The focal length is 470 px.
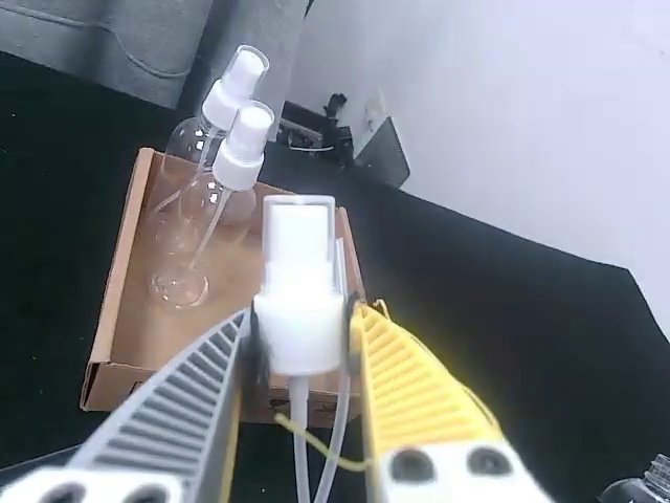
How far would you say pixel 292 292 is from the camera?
0.119 m

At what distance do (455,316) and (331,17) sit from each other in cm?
147.2

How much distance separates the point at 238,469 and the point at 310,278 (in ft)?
0.624

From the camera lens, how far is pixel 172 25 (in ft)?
1.886

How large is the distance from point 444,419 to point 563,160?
86.6cm

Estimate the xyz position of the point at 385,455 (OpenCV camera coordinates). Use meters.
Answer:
(0.010, 0.035, 0.080)

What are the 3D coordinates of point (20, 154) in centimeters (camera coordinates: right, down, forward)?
(-21.2, -6.3, 33.4)

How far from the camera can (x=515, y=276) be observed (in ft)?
1.818

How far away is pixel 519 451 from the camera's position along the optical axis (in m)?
0.376

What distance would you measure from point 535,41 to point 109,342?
956mm

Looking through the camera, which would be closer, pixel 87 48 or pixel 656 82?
pixel 87 48

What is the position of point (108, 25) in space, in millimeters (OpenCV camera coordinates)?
(-246, -251, 546)

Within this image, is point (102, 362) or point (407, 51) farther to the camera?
point (407, 51)

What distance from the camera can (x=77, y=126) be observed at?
378 millimetres

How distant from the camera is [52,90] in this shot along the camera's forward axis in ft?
1.285

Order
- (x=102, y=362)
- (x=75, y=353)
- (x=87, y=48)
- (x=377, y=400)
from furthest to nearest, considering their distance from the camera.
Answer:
(x=87, y=48) → (x=75, y=353) → (x=102, y=362) → (x=377, y=400)

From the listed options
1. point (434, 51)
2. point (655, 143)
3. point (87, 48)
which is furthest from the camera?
point (434, 51)

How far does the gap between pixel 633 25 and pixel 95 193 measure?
2.674ft

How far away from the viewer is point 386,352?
10.8 cm

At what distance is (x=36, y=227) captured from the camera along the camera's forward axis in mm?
302

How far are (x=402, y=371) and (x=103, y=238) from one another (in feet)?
0.902

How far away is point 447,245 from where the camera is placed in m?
0.527

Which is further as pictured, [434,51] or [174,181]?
[434,51]
